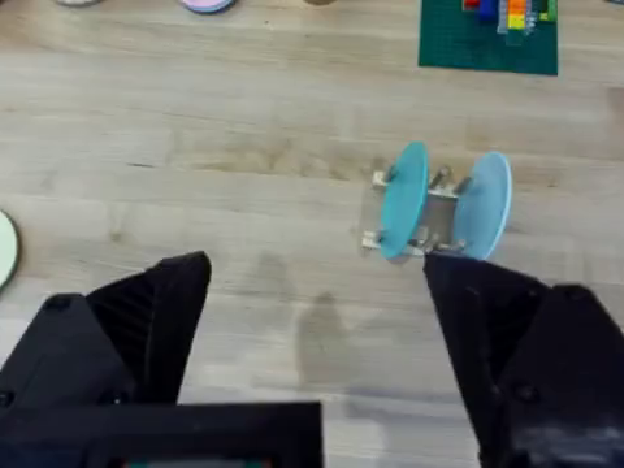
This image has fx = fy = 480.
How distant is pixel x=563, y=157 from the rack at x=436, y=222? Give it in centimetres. 16.3
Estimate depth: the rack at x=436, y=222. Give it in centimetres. 51.3
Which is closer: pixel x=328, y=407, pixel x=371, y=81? pixel x=328, y=407
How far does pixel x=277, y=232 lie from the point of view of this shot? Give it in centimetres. 51.9
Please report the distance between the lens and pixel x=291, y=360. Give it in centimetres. 49.0
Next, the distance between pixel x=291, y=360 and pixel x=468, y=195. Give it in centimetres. 24.8
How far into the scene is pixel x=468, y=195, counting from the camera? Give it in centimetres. 48.6
